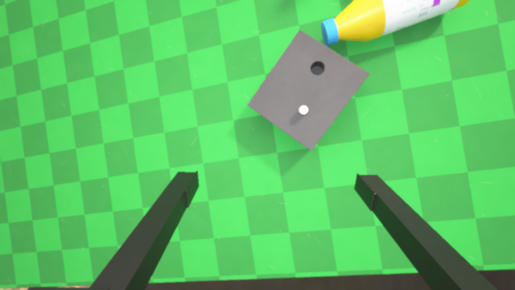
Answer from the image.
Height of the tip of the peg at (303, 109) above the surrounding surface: 0.5 inches
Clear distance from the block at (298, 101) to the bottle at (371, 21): 0.3 inches
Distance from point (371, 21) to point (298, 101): 4.8 inches
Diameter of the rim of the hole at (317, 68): 0.7 inches
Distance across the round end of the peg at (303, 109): 0.4 inches
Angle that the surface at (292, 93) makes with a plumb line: 90 deg
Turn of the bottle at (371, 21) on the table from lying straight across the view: 17 deg
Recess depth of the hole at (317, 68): 0.8 inches
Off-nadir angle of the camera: 11 deg
